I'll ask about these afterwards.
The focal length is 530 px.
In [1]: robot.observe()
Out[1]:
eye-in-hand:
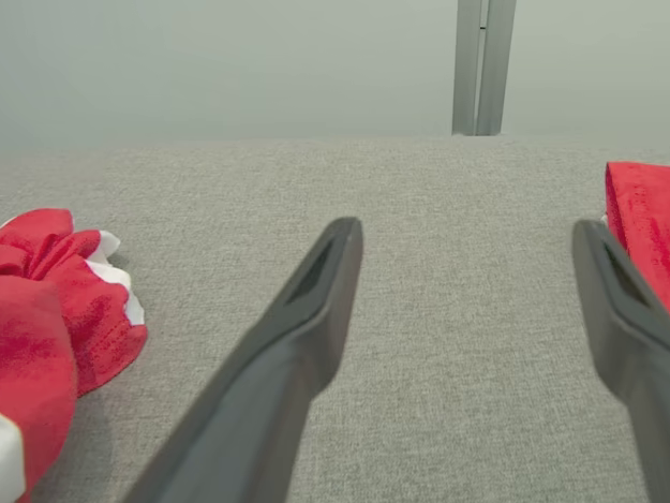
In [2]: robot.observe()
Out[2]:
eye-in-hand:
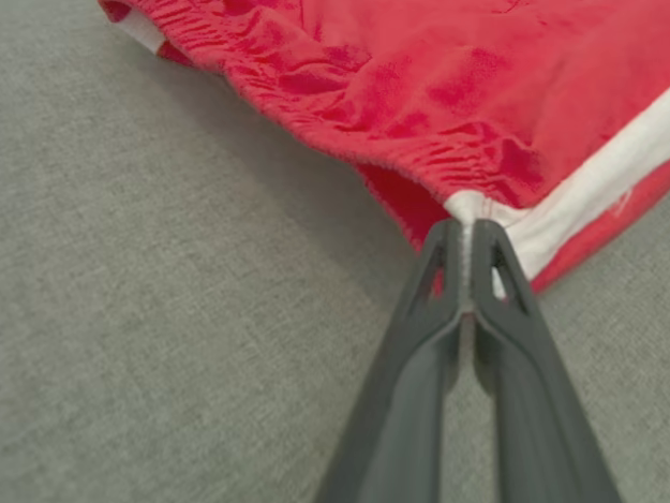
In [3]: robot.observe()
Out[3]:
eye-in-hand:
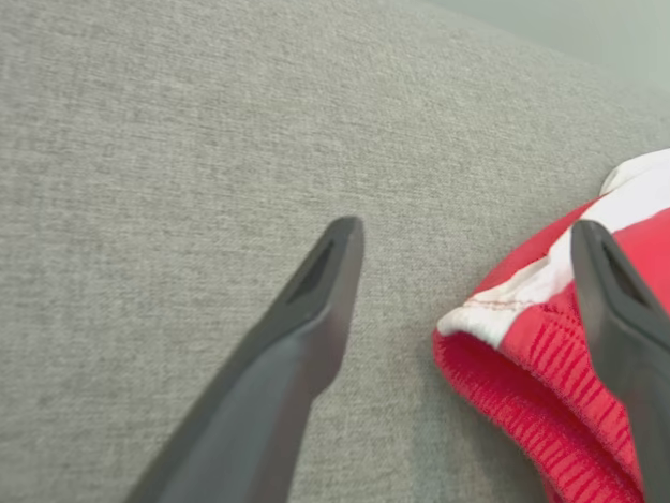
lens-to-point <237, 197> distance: 166 millimeters.
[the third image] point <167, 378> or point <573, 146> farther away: Point <573, 146>.
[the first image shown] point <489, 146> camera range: 441 millimeters.
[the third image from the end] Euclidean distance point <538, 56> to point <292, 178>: 490 millimeters.
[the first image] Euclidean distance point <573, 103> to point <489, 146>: 388 millimeters.
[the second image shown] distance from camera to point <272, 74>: 178 millimeters.
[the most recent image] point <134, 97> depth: 173 millimeters.
